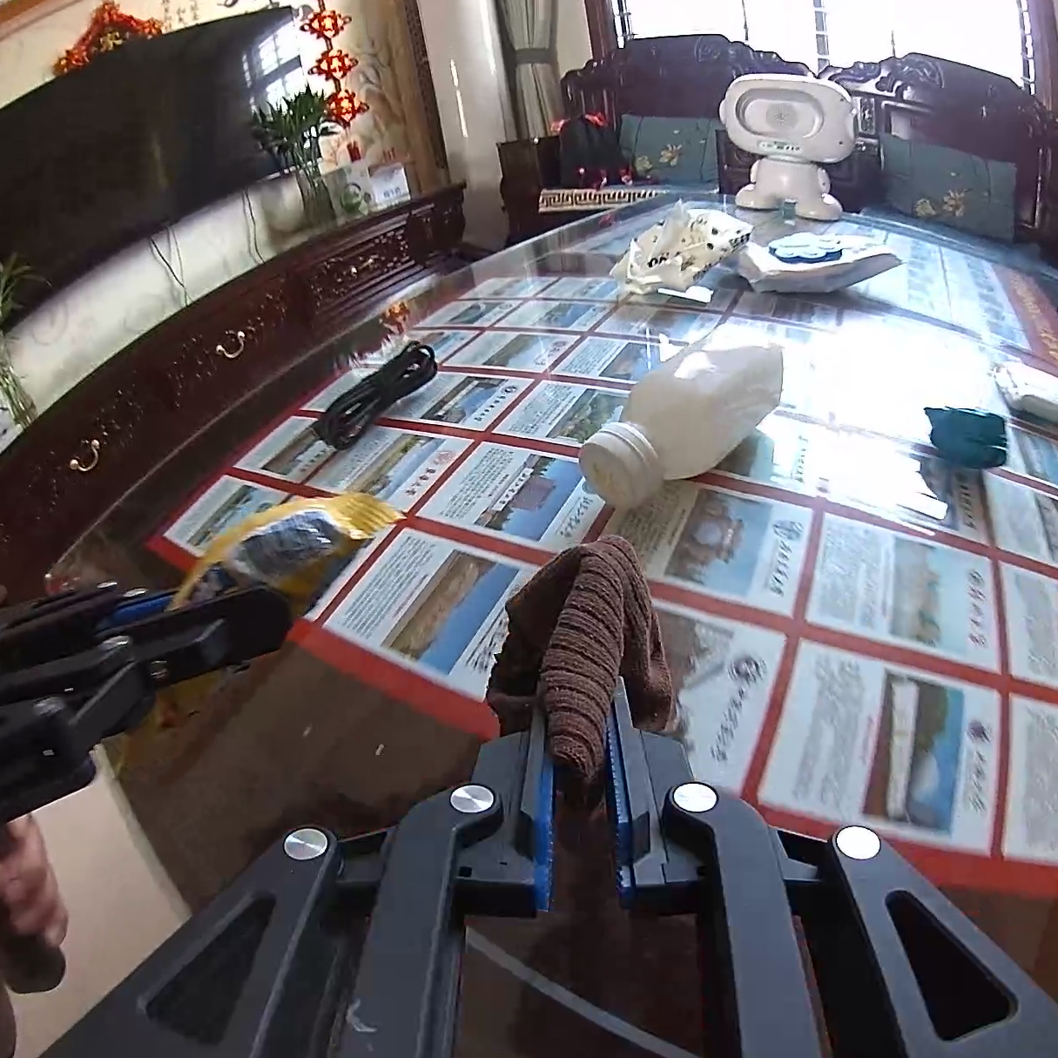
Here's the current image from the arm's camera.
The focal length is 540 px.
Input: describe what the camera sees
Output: A gripper holds a ribbed brown cloth over a glass-topped table with a bottle, a bundled cable, crumpled paper and a white robot-like device on it.
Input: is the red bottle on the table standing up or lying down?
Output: lying down, but it's white
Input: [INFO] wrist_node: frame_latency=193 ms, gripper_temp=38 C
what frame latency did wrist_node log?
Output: The frame latency was 193 ms.
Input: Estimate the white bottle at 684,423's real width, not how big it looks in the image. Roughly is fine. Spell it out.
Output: Two inches.
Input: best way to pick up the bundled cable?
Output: grip across the whole bundle
